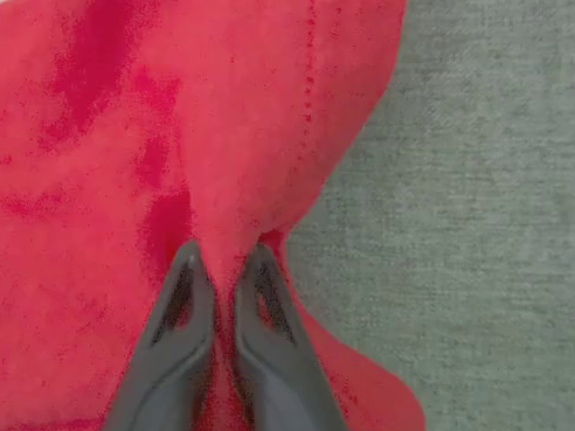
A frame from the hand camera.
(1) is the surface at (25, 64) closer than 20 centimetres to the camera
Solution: yep
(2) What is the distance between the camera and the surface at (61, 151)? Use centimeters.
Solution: 12.4
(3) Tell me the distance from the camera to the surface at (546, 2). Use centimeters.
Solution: 11.8
